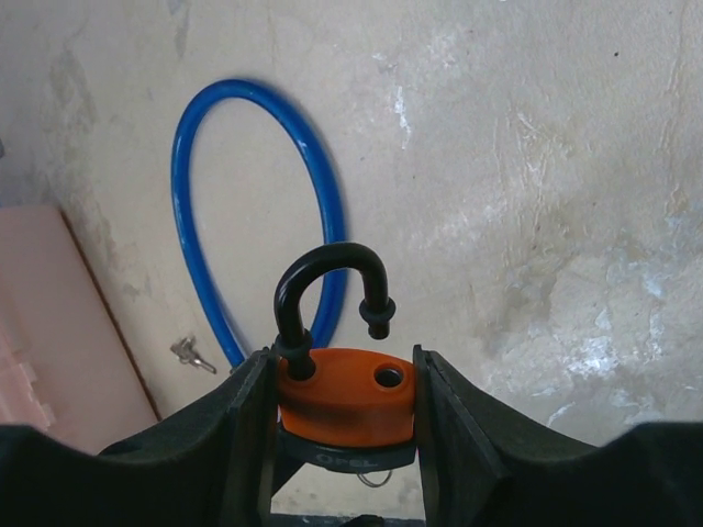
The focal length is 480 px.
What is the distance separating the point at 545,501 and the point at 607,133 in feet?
0.57

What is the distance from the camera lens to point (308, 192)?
29.8cm

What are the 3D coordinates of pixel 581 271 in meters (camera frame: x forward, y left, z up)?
(0.207, -0.101, -0.004)

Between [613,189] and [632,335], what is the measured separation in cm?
6.3

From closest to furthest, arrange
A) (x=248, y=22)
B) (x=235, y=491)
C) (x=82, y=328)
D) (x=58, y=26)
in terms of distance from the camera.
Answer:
(x=235, y=491)
(x=248, y=22)
(x=58, y=26)
(x=82, y=328)

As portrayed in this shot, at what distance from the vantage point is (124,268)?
496mm

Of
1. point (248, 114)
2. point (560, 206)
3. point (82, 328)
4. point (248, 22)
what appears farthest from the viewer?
point (82, 328)

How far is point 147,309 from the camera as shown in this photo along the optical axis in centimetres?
48.9

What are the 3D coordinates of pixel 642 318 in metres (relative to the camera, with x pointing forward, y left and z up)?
(0.197, -0.122, -0.023)

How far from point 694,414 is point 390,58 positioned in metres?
0.21

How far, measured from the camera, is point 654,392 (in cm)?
20.2

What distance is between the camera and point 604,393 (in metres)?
0.22

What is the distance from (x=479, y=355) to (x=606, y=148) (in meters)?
0.12

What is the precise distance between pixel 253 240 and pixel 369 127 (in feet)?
0.44

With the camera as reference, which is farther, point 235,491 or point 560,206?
point 560,206

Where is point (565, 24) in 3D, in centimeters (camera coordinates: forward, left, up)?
(18.5, -8.3, 9.3)

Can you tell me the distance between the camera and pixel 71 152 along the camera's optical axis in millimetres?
499

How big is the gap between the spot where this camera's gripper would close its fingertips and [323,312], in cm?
15.9

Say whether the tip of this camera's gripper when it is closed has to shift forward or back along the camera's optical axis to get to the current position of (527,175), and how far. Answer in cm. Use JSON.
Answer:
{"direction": "forward", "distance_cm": 6.3}

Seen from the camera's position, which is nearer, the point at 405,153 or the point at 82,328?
the point at 405,153

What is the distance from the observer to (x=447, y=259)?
24.9 centimetres

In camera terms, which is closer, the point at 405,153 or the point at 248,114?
the point at 405,153

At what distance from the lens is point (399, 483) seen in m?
0.32

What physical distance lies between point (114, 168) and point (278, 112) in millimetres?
246

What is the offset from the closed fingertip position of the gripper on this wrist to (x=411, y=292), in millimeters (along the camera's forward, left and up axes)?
(122, -34, 12)

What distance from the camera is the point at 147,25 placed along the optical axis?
1.161ft

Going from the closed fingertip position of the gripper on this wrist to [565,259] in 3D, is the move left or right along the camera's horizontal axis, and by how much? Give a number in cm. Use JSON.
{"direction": "right", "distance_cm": 9.5}
